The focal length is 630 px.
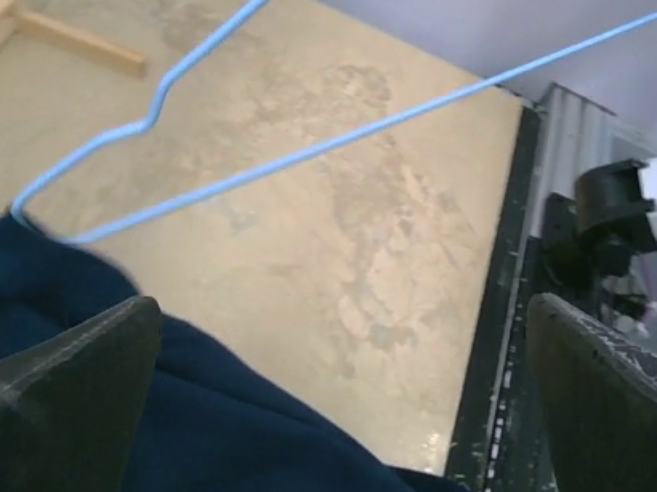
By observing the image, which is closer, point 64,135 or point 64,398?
point 64,398

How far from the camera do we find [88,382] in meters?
0.12

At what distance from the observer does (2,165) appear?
0.57 metres

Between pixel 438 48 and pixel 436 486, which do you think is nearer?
pixel 436 486

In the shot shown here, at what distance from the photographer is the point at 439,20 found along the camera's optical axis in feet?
2.62

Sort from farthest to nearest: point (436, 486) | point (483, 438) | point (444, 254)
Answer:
point (444, 254)
point (483, 438)
point (436, 486)

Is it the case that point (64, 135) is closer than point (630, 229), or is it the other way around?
point (630, 229)

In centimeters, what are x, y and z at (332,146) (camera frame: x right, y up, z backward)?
(0.5, 10.7, -66.4)

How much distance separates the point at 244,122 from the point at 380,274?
0.713 ft

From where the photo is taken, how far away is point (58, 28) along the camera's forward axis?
632 mm

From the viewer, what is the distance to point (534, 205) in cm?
70.5

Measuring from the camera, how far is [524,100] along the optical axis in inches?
32.18

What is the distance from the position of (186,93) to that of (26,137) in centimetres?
15.9

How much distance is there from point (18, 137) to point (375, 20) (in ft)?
1.56

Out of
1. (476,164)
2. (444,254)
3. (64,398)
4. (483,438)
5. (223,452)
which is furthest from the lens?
(476,164)

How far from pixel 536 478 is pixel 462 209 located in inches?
11.08

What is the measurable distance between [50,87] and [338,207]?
30.6 cm

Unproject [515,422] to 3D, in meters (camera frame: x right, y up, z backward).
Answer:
(0.170, -0.159, -0.564)

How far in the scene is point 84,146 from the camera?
1.922 feet

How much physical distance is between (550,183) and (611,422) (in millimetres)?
676

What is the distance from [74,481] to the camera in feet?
0.36

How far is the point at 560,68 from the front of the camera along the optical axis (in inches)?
31.28

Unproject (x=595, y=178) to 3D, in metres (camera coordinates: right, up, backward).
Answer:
(0.251, 0.063, -0.565)
